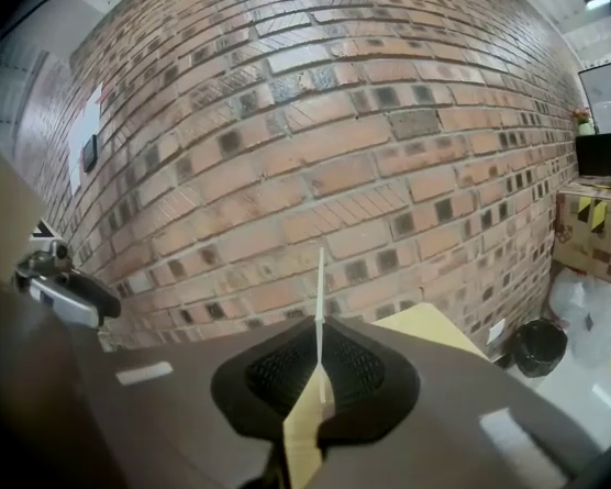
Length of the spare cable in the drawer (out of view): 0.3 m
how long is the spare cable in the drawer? The spare cable is 0.3 m long.
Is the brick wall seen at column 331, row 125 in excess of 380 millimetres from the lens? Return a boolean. False
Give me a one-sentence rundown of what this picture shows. A wide-angle wrist view shows a dark gripper over a brown surface in front of a brick wall, with a cardboard box and a black bin off to the right.
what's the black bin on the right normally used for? Holding rubbish
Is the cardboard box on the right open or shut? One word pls Shut
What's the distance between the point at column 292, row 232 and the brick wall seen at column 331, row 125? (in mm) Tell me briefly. About 197 millimetres.
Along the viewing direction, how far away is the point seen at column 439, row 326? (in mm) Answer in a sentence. The camera is 247 millimetres from the point seen at column 439, row 326.
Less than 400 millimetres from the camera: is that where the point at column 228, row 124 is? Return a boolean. True
